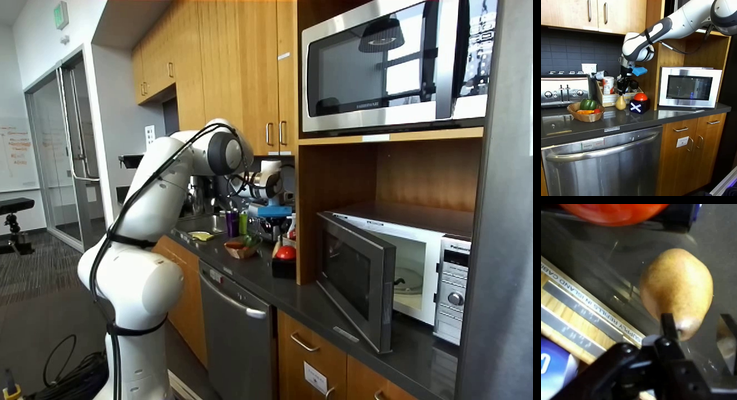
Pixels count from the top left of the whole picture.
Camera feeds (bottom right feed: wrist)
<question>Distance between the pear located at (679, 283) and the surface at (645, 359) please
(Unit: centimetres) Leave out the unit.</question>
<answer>8.2</answer>
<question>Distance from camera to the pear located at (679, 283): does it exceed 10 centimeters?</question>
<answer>yes</answer>
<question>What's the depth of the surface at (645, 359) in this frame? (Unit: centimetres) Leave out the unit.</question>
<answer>12.1</answer>
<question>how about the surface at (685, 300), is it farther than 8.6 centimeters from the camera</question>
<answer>yes</answer>
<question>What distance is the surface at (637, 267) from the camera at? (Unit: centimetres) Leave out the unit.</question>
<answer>27.1</answer>
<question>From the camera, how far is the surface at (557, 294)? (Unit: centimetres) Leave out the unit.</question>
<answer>24.6</answer>
